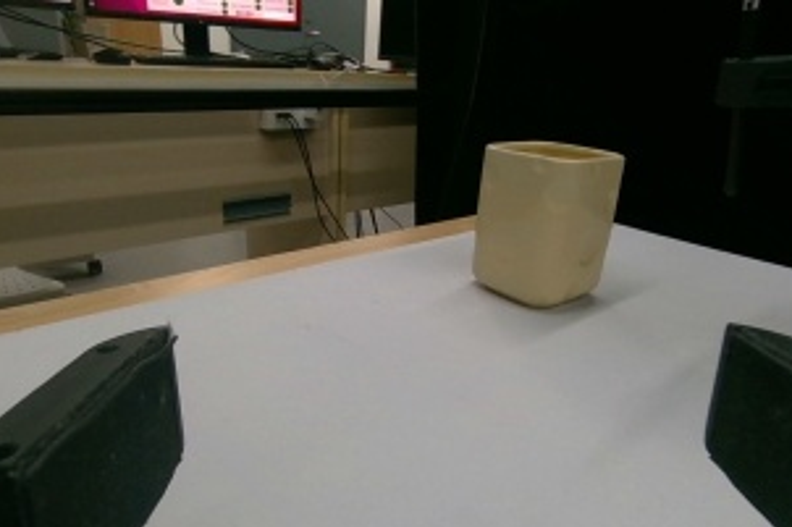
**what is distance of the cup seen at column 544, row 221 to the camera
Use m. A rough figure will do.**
0.39 meters

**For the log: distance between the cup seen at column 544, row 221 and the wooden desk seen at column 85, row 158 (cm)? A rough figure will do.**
121 centimeters

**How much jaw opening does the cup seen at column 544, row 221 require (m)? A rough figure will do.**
0.10 meters

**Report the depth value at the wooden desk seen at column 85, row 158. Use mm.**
1270 millimeters

